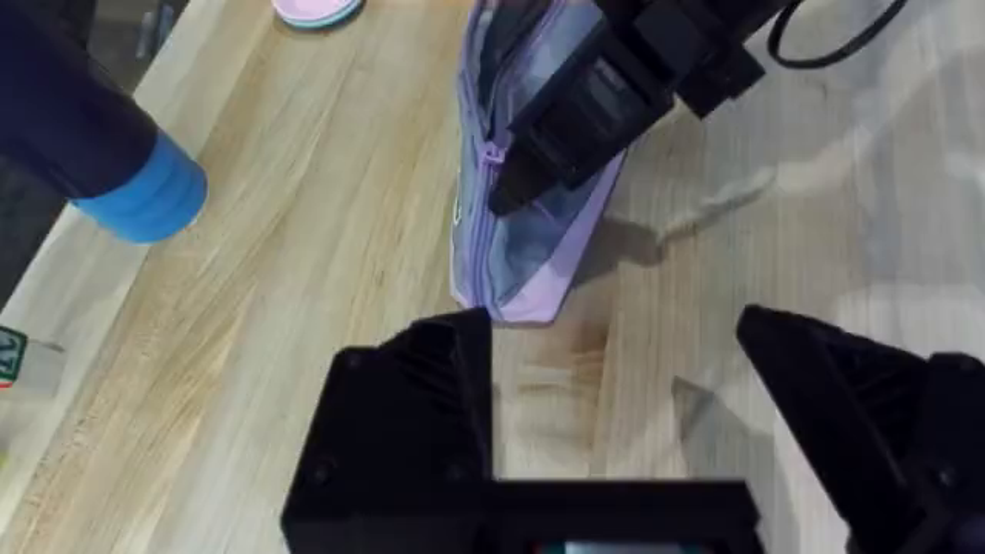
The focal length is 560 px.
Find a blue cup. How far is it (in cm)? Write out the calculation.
Position in the image: (142, 182)
Edge pixels: (42, 179), (114, 87)
Size in the image = √((114 - 42)² + (179 - 87)²) = 117 px
Physical size ≈ 6.8 cm
Distance from the camera = focal length · physical size / size in the image = 560 · 6.8 / 117 = 32.5 cm
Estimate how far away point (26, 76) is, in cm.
28.5
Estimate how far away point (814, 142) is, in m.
0.367
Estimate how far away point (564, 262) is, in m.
0.308
